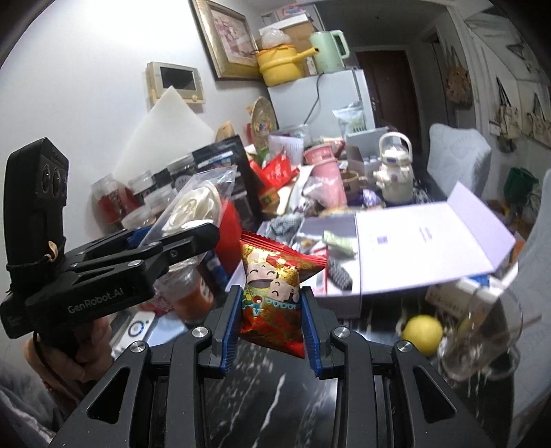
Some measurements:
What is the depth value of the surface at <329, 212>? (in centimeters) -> Somewhere near 49.2 centimeters.
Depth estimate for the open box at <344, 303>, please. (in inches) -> It's roughly 11.2 inches from the lens.
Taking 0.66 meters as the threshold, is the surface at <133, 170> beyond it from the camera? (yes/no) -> No.
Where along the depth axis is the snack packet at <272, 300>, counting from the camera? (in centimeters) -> Somewhere near 10.2 centimeters.
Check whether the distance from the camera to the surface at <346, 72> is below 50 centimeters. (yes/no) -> No.
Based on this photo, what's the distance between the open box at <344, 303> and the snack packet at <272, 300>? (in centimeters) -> Straight line: 22.2 centimeters.
